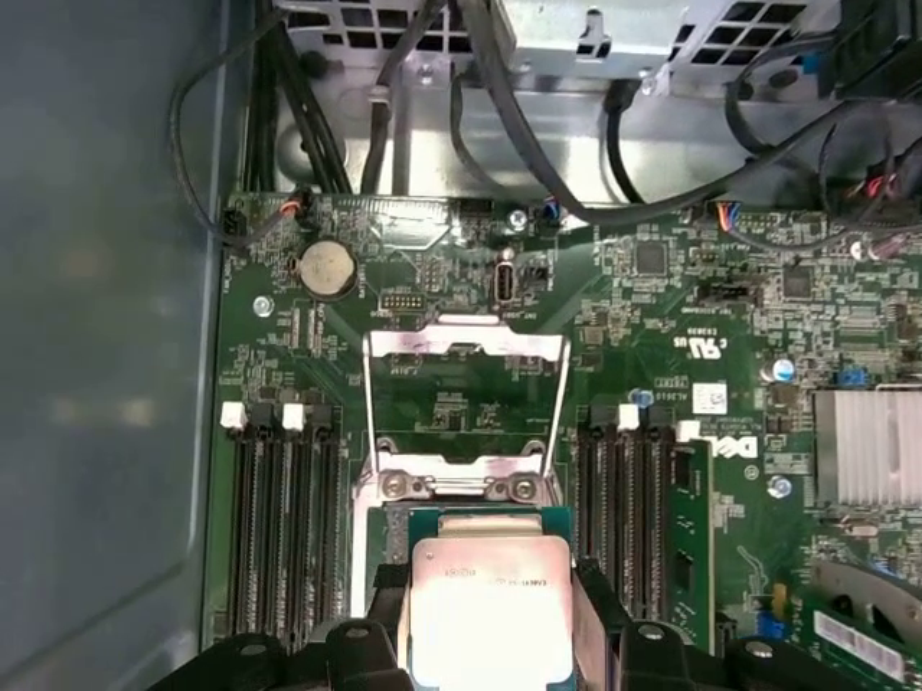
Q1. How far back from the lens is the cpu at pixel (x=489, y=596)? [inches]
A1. 5.8 inches.

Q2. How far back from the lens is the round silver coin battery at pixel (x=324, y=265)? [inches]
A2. 8.2 inches.

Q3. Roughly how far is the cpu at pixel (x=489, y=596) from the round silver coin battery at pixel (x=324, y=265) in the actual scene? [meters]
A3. 0.127 meters.

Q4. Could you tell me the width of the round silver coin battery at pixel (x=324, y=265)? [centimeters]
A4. 2.3 centimeters.

